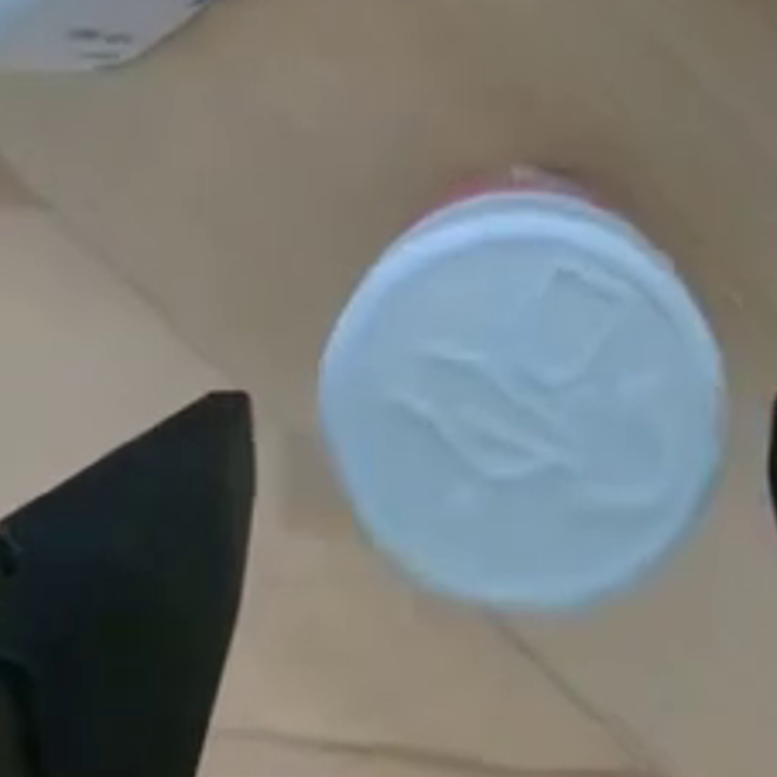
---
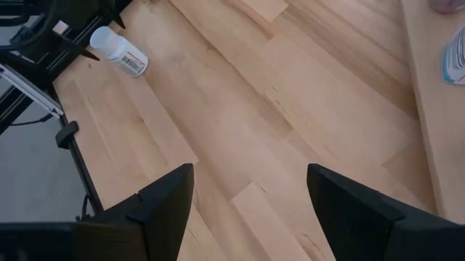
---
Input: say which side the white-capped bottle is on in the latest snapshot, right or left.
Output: Left
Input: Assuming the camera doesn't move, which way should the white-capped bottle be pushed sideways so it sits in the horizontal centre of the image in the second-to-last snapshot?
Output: Left
